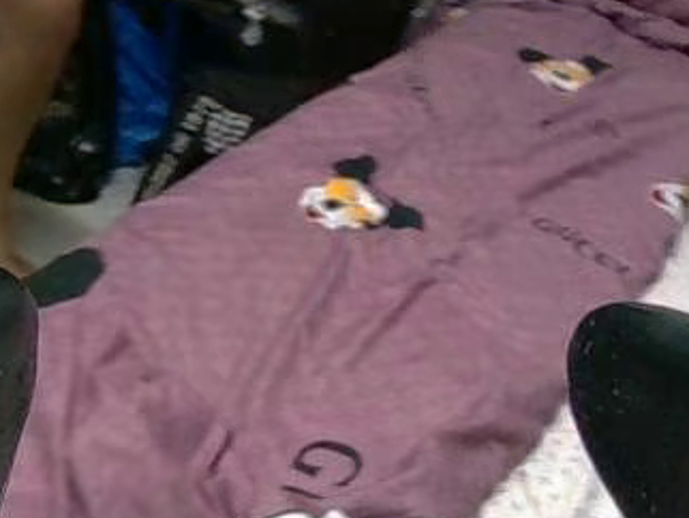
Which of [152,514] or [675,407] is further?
[152,514]

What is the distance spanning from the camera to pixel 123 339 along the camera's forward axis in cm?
54.0

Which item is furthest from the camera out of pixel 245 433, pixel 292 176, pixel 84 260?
pixel 292 176

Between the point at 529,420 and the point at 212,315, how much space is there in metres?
0.25

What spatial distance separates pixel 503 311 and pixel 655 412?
64.4 cm

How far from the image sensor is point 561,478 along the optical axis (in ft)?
2.02

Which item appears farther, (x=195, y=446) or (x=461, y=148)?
(x=461, y=148)

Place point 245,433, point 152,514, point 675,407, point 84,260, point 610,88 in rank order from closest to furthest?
point 675,407, point 152,514, point 245,433, point 84,260, point 610,88

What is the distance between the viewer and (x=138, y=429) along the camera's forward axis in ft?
1.56

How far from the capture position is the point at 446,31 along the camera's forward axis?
49.04 inches

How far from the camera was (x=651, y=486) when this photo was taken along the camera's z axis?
3.58 inches

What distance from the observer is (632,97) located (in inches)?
43.96

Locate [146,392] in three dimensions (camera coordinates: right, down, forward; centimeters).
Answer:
(-11.6, 7.8, 49.7)

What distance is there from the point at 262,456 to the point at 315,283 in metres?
0.21

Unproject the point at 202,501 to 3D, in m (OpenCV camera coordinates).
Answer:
(-0.080, 0.136, 0.478)

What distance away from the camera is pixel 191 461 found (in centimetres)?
48.9

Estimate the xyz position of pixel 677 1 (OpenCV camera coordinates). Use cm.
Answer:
(45.7, -35.7, 126.3)

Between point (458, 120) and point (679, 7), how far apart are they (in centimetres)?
46.0

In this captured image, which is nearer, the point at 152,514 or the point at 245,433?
the point at 152,514

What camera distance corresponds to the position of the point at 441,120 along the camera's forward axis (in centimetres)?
100.2

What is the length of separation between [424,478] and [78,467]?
0.21m

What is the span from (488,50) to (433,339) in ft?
2.09

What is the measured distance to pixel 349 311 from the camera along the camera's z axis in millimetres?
700
